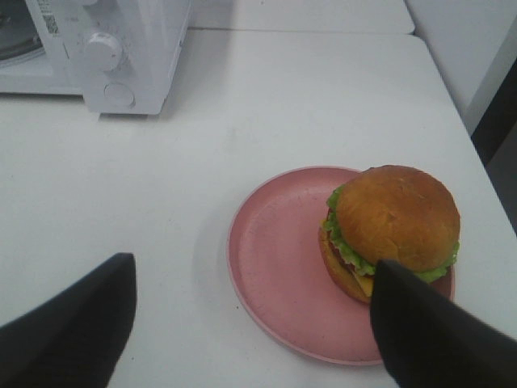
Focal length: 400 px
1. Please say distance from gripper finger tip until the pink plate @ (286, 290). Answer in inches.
I estimate 10.0 in.
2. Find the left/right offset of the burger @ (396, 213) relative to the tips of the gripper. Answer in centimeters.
Approximately 9.7 cm to the right.
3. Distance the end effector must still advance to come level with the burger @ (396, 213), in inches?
Close to 6.5 in.
